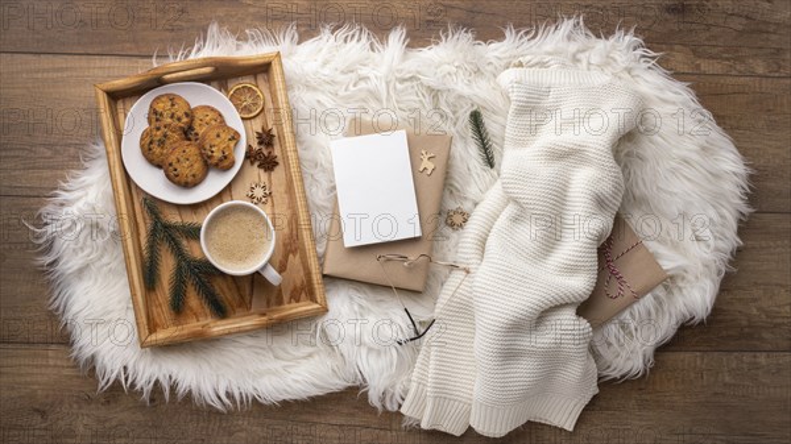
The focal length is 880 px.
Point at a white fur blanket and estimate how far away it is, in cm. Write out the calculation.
Pixel: (444, 99)
Edge pixels: (54, 294), (729, 141)
Apparent size = sqrt((729 - 54)^2 + (294 - 141)^2) = 692 px
Actual size ≈ 90.4 cm
Depth = focal length * actual size / apparent size = 880 * 90.4 / 692 = 115.0 cm
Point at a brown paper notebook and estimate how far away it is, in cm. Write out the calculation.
Pixel: (409, 247)
Edge pixels: (365, 281), (437, 136)
Apparent size = sqrt((437 - 365)^2 + (281 - 136)^2) = 162 px
Actual size ≈ 20.6 cm
Depth = focal length * actual size / apparent size = 880 * 20.6 / 162 = 111.9 cm
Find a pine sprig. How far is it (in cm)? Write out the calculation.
Pixel: (182, 261)
Edge pixels: (143, 198), (219, 316)
Apparent size = sqrt((219 - 143)^2 + (316 - 198)^2) = 140 px
Actual size ≈ 17.7 cm
Depth = focal length * actual size / apparent size = 880 * 17.7 / 140 = 111.3 cm
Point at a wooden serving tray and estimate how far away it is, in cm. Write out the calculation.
Pixel: (278, 208)
Edge pixels: (194, 61), (236, 332)
Apparent size = sqrt((236 - 194)^2 + (332 - 61)^2) = 274 px
Actual size ≈ 34.8 cm
Depth = focal length * actual size / apparent size = 880 * 34.8 / 274 = 111.8 cm
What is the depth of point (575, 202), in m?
1.11
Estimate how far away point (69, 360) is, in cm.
114.8
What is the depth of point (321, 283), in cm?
110.9
